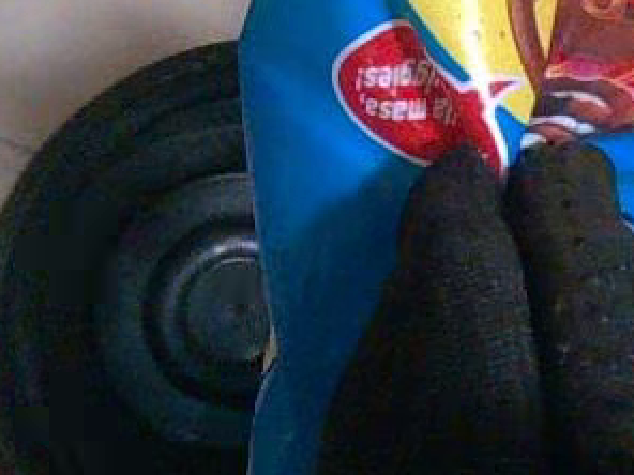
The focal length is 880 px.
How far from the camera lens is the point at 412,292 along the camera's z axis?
0.224ft

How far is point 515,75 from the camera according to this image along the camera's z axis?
10.2 cm

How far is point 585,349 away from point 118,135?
409mm

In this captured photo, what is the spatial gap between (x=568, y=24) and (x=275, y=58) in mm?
39

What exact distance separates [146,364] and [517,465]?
53.1cm

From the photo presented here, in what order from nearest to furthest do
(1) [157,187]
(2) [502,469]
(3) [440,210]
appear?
(2) [502,469] → (3) [440,210] → (1) [157,187]

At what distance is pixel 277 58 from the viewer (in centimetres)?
10.4

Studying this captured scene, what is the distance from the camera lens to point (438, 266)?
0.228 feet

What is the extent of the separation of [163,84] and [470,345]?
371 mm

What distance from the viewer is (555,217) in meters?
0.08

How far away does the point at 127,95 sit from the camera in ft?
1.35

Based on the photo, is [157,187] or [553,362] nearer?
[553,362]

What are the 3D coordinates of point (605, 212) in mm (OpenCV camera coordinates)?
(29, -2, 84)

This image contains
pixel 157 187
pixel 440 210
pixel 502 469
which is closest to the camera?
pixel 502 469

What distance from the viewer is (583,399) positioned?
2.37 inches

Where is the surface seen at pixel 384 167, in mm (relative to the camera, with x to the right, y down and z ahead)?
(8, -8, 99)

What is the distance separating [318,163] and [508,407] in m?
0.05

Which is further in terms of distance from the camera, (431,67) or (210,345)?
(210,345)

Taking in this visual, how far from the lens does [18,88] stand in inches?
24.24

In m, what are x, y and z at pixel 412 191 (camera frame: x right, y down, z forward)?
(0.010, -0.005, 0.093)

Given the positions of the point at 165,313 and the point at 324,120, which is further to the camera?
the point at 165,313

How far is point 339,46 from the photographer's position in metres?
0.10
